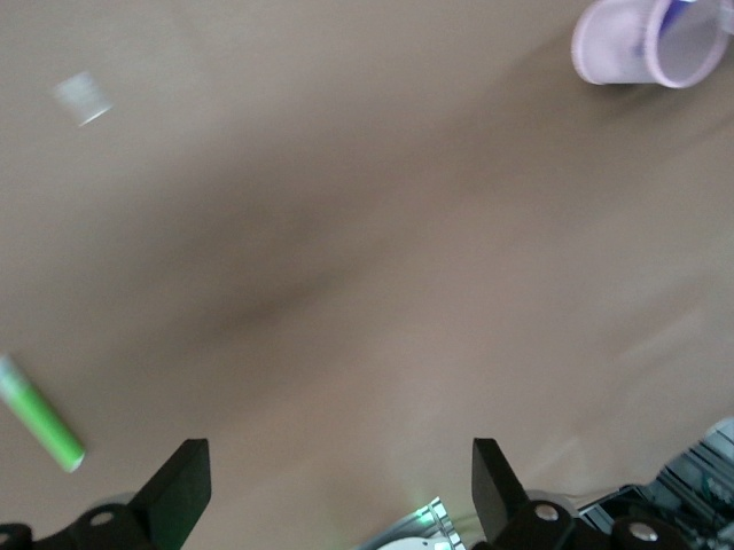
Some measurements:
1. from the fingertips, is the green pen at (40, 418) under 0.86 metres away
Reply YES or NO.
YES
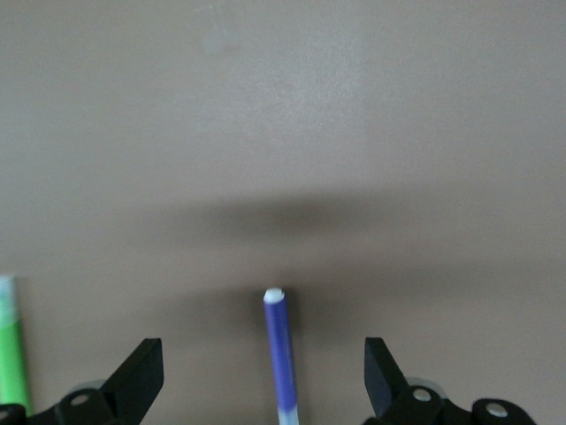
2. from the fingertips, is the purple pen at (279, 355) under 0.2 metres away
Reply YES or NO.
YES
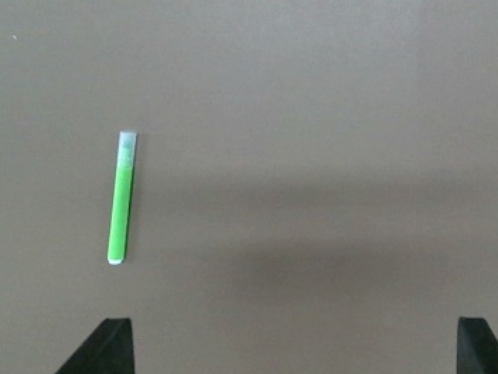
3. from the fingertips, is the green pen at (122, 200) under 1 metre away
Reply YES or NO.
YES
